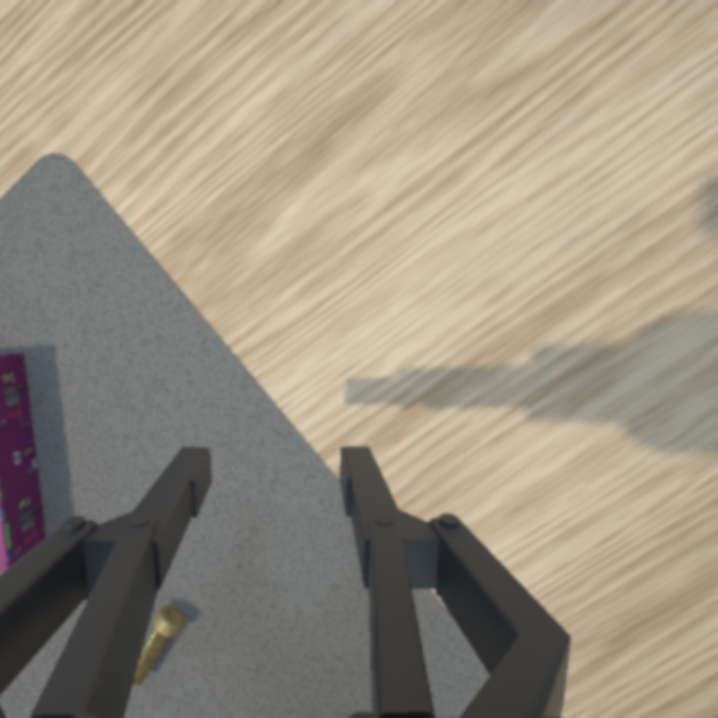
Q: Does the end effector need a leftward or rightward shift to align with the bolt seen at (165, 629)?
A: Left.
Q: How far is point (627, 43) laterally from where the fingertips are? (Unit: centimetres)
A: Right 15.4 cm.
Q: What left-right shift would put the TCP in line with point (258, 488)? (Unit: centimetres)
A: Left 1.4 cm.
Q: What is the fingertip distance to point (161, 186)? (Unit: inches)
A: 6.2 in.
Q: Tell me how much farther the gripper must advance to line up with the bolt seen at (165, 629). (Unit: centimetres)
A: 6.1 cm.
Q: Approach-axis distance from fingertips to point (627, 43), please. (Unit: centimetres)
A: 8.3 cm.
